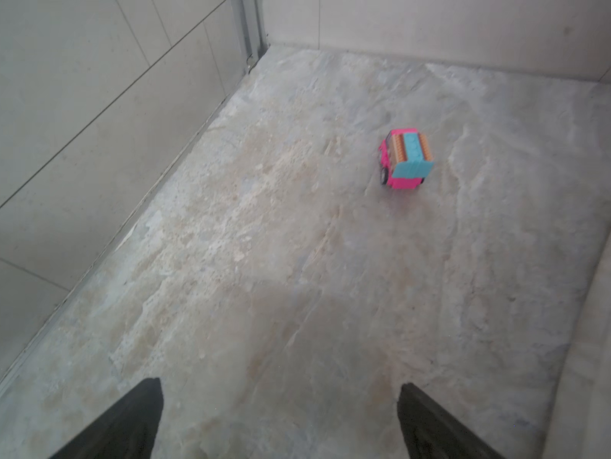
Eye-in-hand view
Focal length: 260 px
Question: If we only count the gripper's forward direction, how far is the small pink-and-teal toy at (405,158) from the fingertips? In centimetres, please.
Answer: 12.4

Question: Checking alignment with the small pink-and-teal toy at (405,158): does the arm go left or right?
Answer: right

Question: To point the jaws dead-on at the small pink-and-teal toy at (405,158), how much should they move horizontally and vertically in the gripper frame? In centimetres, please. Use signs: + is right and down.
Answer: (8.4, -5.1)

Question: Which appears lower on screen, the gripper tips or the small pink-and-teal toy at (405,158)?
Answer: the gripper tips

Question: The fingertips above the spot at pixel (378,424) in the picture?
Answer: yes

